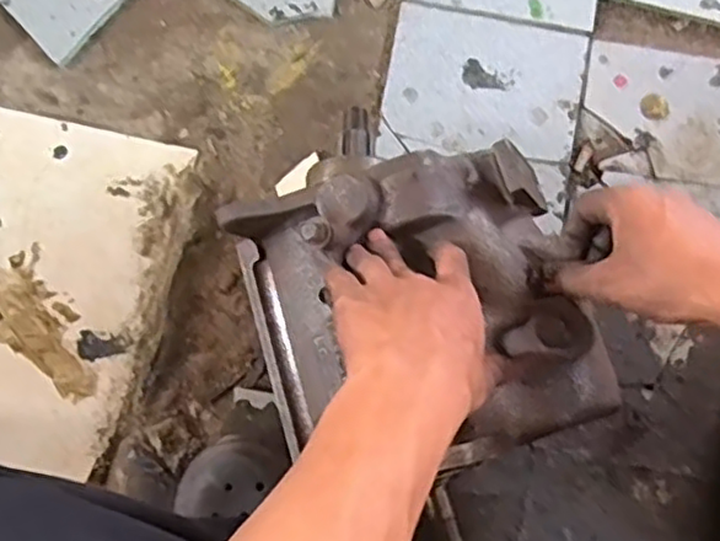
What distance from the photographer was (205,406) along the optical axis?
66.5cm

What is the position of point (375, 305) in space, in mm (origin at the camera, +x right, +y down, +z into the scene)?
(8, 18, 380)

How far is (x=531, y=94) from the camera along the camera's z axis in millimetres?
722

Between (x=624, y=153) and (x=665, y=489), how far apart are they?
31.2 centimetres

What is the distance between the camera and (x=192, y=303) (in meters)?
0.694

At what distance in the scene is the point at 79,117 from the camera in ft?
2.402

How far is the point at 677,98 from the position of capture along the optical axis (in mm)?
720

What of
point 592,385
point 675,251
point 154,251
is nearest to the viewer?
point 675,251

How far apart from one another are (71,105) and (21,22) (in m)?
0.101

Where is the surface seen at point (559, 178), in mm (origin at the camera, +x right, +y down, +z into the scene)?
(191, -88, 706)

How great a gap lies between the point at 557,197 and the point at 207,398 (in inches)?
14.89

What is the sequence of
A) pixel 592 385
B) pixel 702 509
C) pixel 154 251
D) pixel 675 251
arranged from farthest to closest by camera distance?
pixel 154 251 → pixel 702 509 → pixel 592 385 → pixel 675 251

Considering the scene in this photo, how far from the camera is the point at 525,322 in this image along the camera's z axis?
474mm

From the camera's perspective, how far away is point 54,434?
2.175ft

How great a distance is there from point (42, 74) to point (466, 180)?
469mm

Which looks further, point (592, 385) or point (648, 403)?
point (648, 403)

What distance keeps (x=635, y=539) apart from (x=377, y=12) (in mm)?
550

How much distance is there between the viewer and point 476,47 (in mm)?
727

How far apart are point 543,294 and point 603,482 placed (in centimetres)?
25.8

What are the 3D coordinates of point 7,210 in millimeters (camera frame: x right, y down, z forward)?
(-339, -57, 710)

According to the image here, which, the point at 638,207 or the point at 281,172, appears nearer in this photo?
the point at 638,207

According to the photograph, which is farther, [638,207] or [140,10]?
[140,10]

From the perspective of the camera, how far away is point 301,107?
734 millimetres
